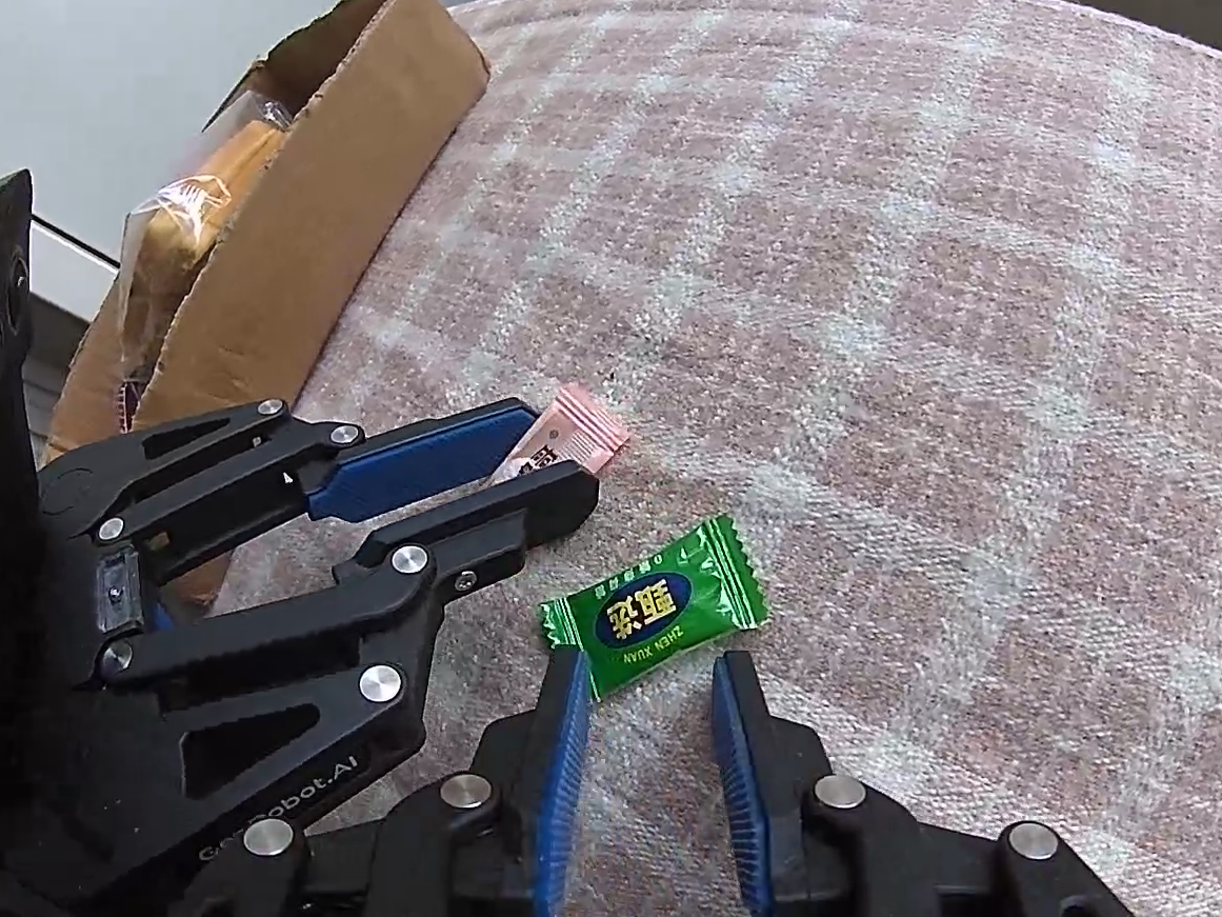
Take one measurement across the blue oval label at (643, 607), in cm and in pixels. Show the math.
Real size ≈ 2.2 cm
Edges: (594, 633), (689, 585)
Size in the image = √((689 - 594)² + (633 - 585)²) = 106 px
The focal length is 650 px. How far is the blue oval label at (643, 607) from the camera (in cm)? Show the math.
Depth = focal length × real size / size in the image = 650 × 2.2 / 106 = 13.5 cm
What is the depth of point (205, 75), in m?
0.286
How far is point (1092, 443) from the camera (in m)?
0.108
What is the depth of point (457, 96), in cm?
22.1
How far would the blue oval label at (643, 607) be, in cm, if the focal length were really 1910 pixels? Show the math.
Depth = focal length × real size / size in the image = 1910 × 2.2 / 106 = 39.6 cm
